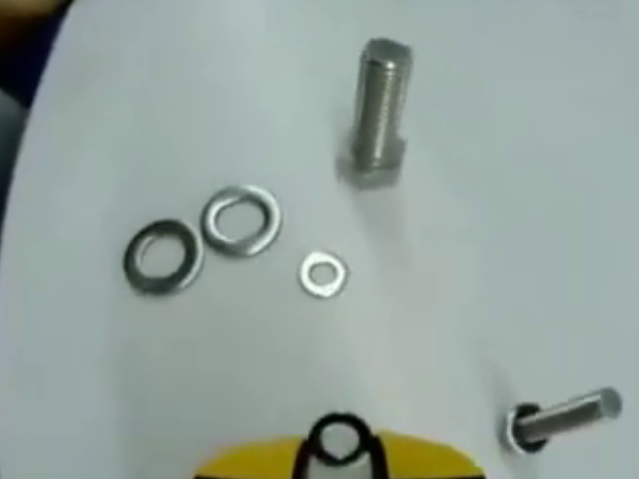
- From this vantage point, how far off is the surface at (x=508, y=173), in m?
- 0.202 m.
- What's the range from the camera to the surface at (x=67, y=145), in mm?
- 216 mm.
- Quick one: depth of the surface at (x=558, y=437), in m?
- 0.137 m.
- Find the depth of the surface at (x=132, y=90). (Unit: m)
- 0.237 m.
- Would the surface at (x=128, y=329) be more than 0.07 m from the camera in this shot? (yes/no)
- Yes.
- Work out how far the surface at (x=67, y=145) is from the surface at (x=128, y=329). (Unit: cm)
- 12.7 cm.
